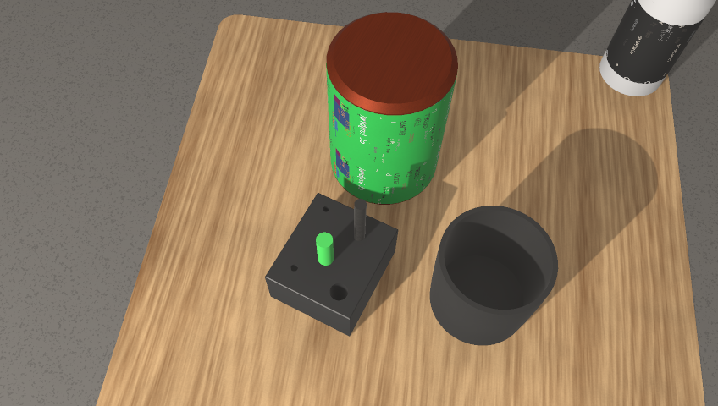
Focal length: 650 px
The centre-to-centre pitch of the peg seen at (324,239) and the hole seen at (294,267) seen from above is 0.019 metres.
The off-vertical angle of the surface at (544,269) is 1°.
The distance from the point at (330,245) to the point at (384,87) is 0.092 metres.
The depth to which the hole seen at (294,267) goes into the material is 0.003 metres.
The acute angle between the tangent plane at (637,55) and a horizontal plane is 90°.
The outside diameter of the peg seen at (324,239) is 0.010 metres.
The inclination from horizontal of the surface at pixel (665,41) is 90°.
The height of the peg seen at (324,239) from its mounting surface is 0.025 metres.
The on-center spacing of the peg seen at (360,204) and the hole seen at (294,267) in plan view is 0.044 metres.
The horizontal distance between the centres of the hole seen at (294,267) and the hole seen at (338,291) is 0.030 metres.
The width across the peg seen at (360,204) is 0.007 metres.
